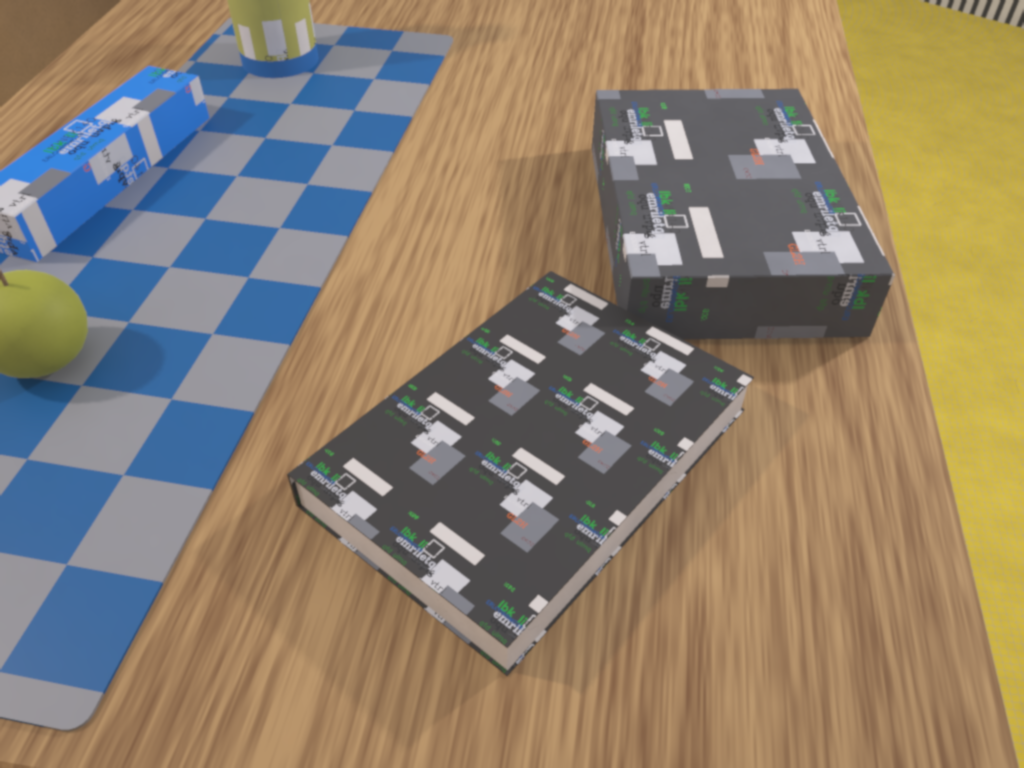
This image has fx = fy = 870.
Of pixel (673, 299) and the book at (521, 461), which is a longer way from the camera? My answer is pixel (673, 299).
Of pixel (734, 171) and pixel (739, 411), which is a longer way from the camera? My answer is pixel (734, 171).
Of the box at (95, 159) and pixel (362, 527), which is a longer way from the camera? My answer is the box at (95, 159).
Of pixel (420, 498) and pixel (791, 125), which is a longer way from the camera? My answer is pixel (791, 125).
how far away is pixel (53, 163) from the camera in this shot I'd say 57.8 centimetres.
